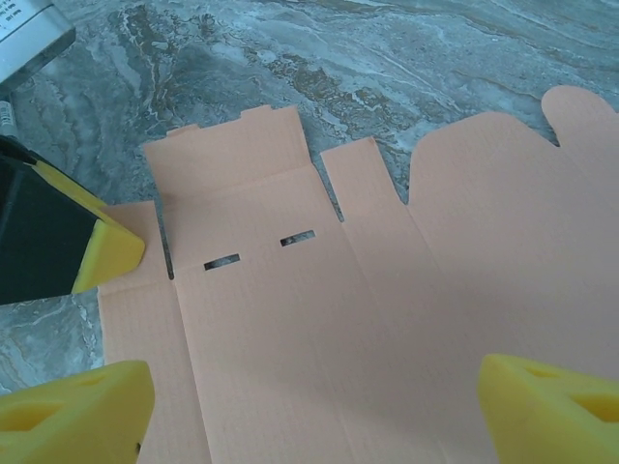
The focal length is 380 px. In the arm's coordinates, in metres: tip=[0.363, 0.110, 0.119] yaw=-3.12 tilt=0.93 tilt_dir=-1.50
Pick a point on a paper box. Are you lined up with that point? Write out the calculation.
Paper box: pixel (290, 319)
Spot straight below the gripper: (330, 403)
Offset right in the image ≈ -0.020 m
Offset up in the image ≈ 0.042 m
Image right, in the arm's axes = (cos(yaw), sin(yaw)) = (cos(-3.12), sin(-3.12)) = (-1.000, -0.022)
Image up, in the arm's axes = (-sin(yaw), cos(yaw)) = (0.022, -1.000)
Move = offset right × image right + offset up × image up = -0.020 × (-1.000, -0.022) + 0.042 × (0.022, -1.000) = (0.021, -0.042) m
Goal = tip + move = (0.363, 0.110) + (0.021, -0.042) = (0.384, 0.068) m
Length of the move = √(0.021² + (-0.042)²) = 0.047 m
Lined up (within 0.02 m)? 0.047 ≥ 0.02, so no
